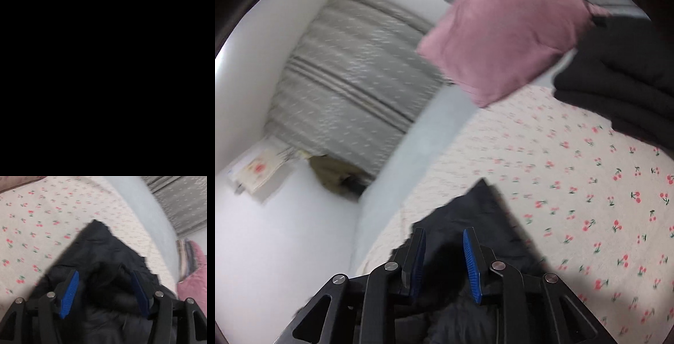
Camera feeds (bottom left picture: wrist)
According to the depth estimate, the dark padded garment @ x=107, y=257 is 29.1 cm from the camera.
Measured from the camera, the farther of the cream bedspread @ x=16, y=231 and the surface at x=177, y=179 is the surface at x=177, y=179.
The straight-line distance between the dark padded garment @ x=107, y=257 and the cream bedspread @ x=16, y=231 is 22.2 cm.
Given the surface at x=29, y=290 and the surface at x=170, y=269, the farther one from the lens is the surface at x=170, y=269.
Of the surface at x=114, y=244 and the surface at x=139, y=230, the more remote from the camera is the surface at x=139, y=230.
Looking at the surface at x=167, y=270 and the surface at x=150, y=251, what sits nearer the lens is the surface at x=150, y=251.
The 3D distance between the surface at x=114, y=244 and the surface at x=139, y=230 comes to 26.9 cm.
